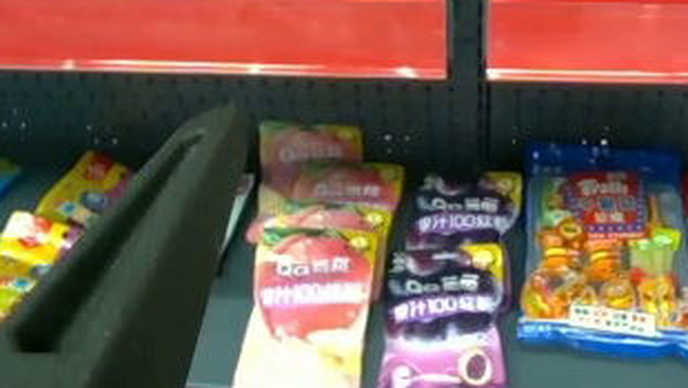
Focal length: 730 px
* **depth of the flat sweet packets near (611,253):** 0.64 m
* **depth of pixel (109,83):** 0.81 m
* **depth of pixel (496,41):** 0.32 m
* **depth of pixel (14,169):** 0.86 m
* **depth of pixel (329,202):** 0.74 m
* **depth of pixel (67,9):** 0.36 m
